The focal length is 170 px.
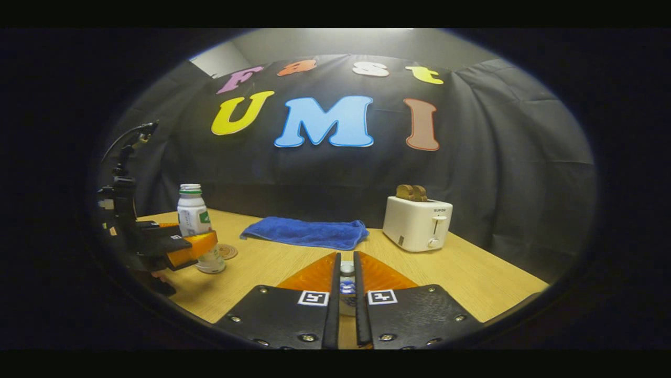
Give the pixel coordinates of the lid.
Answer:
[346,283]

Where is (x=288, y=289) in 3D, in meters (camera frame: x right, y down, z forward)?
(-0.026, 0.059, 0.072)

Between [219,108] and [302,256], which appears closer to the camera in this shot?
[302,256]

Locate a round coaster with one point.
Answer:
[228,251]

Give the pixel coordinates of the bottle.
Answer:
[192, 212]

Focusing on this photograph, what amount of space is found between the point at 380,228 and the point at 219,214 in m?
0.676

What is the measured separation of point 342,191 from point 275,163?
0.916ft

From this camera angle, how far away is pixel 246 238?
38.7 cm

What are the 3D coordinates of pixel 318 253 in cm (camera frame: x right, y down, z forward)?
(-4.2, 16.0, 36.3)

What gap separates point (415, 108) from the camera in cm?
54.0

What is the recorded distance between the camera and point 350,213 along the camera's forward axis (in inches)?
23.05

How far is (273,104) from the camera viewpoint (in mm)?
578

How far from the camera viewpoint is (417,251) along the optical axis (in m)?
0.361

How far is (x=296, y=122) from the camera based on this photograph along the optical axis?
570 millimetres

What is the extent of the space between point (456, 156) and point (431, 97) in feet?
1.078

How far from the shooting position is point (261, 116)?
581mm

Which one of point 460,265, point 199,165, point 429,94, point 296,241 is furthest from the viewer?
point 199,165

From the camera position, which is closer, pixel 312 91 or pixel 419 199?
pixel 419 199

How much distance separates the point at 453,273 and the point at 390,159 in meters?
0.459

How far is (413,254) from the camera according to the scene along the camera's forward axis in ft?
1.181
